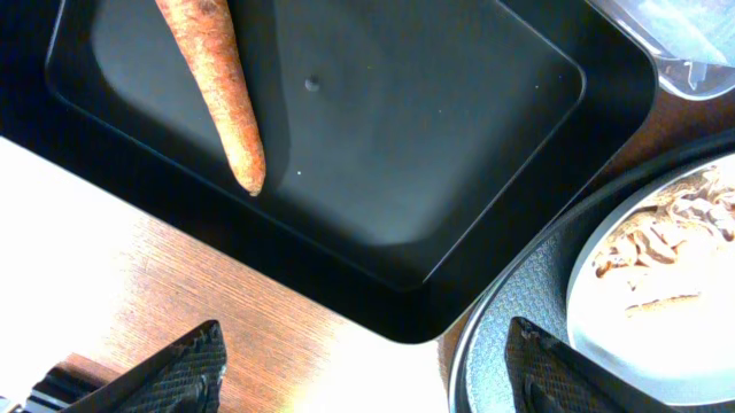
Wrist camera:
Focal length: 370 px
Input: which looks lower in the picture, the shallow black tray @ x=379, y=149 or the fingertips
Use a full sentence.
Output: In the picture, the fingertips appear lower than the shallow black tray @ x=379, y=149.
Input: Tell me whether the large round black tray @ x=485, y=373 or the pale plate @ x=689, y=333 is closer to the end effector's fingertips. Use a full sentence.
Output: When the large round black tray @ x=485, y=373 and the pale plate @ x=689, y=333 are compared by distance to the fingertips, the closer is the large round black tray.
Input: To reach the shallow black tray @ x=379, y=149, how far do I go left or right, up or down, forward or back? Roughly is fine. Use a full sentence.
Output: For the tool tip to get to the shallow black tray @ x=379, y=149, move it 1 cm right, 1 cm up and 13 cm forward.
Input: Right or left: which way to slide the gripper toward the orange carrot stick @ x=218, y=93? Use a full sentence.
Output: Relative to my fingers, the orange carrot stick @ x=218, y=93 is on my left.
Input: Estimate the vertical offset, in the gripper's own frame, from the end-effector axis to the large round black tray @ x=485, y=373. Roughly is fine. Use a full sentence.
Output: The up/down move of the end effector in its own frame that lines it up with the large round black tray @ x=485, y=373 is 16 cm down.
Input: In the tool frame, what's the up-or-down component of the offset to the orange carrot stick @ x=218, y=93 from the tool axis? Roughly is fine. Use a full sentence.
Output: The up/down offset of the orange carrot stick @ x=218, y=93 from the tool axis, in the tool frame, is 4 cm up.
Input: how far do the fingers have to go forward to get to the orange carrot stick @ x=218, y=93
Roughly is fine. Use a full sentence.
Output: The approach-axis offset between the TCP and the orange carrot stick @ x=218, y=93 is 11 cm.
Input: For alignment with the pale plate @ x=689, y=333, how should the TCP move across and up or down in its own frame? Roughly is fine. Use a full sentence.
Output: The alignment correction needed for the pale plate @ x=689, y=333 in the gripper's frame is 22 cm right and 12 cm down.
